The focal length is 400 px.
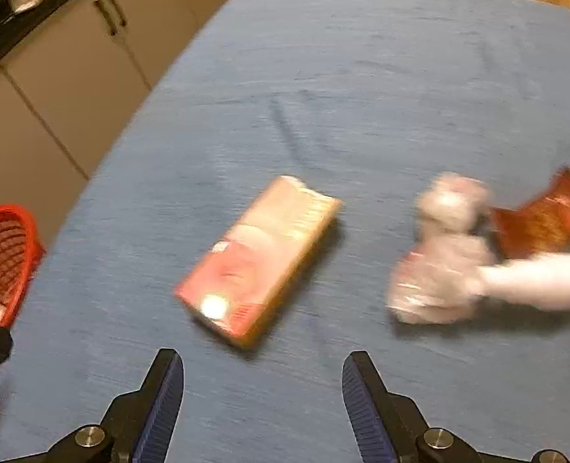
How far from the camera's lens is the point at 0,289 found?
0.406 meters

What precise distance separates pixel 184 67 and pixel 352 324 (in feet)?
1.164

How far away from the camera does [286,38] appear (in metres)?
0.417

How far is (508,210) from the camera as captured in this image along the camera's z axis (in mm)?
216

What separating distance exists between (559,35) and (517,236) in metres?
0.331

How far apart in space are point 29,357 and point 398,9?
517mm

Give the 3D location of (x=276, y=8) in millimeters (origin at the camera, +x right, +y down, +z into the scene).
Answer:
(-7, -296, 475)

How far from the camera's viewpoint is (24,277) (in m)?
0.280

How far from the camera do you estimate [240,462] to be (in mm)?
183

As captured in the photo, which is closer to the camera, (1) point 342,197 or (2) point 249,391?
(2) point 249,391

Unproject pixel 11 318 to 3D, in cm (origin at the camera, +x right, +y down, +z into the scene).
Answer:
(-21.9, 6.8, 26.2)

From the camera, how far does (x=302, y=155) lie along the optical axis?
11.84 inches

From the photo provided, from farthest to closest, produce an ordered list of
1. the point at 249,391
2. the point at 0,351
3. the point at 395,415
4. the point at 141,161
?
the point at 141,161
the point at 249,391
the point at 0,351
the point at 395,415

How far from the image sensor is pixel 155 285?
259mm

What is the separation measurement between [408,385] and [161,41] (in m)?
1.384

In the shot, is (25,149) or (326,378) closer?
(326,378)

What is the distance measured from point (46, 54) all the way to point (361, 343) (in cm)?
104.0

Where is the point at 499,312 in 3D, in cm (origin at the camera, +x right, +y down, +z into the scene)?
(12.2, 4.4, 20.1)

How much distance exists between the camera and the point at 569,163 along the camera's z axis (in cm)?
24.6

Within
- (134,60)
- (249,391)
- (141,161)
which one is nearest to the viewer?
(249,391)

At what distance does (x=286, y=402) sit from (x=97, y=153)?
1.091m

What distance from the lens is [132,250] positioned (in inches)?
11.06

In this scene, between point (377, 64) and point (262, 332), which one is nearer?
point (262, 332)
